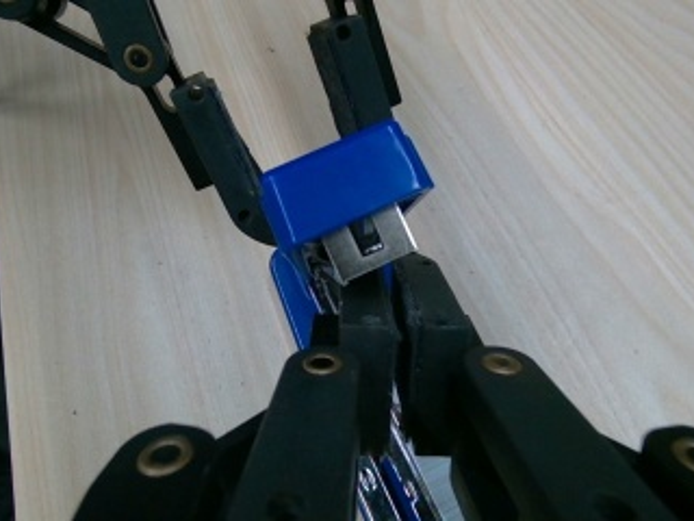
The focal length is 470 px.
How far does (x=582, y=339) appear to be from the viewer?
0.597 ft

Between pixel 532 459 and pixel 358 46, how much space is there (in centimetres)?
8.3

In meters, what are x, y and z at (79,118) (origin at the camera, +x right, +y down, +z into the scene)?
(-0.145, -0.077, 0.252)

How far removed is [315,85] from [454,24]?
0.083 meters

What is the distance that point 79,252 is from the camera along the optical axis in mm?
219

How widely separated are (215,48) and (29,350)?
0.181 metres

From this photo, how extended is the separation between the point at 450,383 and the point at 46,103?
11.03 inches

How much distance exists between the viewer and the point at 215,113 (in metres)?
0.097

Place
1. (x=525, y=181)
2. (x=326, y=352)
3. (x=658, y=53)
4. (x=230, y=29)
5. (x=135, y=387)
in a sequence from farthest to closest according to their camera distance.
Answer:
1. (x=230, y=29)
2. (x=658, y=53)
3. (x=525, y=181)
4. (x=135, y=387)
5. (x=326, y=352)

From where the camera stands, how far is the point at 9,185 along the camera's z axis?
0.239 metres

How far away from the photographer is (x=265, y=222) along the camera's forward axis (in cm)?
10.9

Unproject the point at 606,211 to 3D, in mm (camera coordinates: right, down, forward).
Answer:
(111, -21, 202)

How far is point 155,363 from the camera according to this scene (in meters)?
0.194

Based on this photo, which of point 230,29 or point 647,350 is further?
point 230,29

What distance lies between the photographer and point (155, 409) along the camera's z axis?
187mm

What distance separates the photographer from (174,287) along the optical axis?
207mm

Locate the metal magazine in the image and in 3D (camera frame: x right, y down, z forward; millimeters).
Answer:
[374, 244], at (5, -3, 81)

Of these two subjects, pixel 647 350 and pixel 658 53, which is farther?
pixel 658 53
